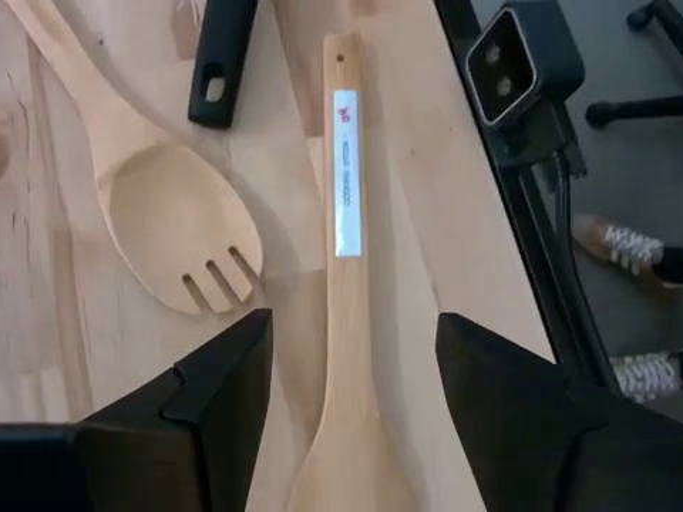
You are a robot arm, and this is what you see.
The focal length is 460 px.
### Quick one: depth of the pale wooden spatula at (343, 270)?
The pale wooden spatula at (343, 270) has a depth from the camera of 226 millimetres.

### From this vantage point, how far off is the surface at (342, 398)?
Looking through the camera, the surface at (342, 398) is about 213 millimetres away.

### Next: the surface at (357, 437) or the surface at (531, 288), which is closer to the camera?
Of the surface at (357, 437) and the surface at (531, 288), nearest the camera position is the surface at (357, 437).

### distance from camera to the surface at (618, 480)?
From where the picture was taken, the surface at (618, 480) is about 53 millimetres away.

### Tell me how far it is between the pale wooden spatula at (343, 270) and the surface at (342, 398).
The direct distance between the pale wooden spatula at (343, 270) and the surface at (342, 398) works out to 60 millimetres.

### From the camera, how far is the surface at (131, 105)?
The surface at (131, 105) appears at a camera distance of 231 millimetres.

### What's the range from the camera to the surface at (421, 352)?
The range from the camera to the surface at (421, 352) is 225 millimetres.

